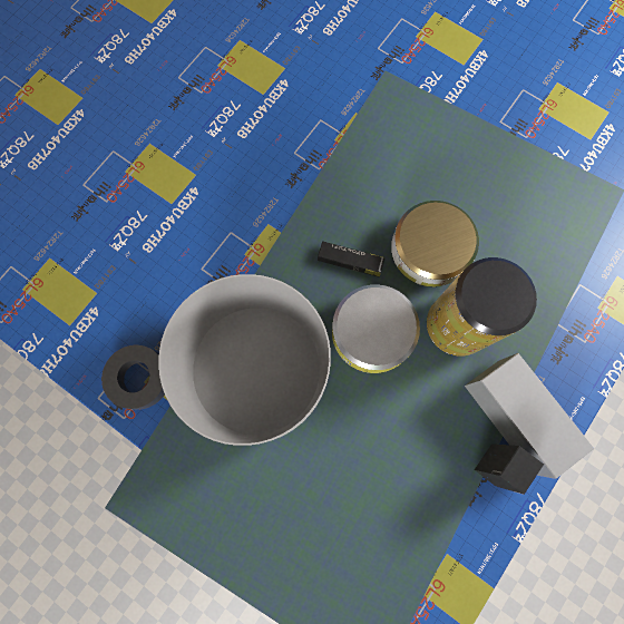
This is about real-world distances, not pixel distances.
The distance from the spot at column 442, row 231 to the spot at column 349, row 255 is 4 inches.
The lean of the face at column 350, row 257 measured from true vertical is 89 deg.
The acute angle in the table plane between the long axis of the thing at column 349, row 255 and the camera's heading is 73 deg.
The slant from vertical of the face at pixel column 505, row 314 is 90 deg.
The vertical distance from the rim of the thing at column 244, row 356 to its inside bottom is 3 inches.
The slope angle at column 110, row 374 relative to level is 1 deg.
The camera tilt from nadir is 13 deg.
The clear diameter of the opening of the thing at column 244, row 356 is 6 inches.
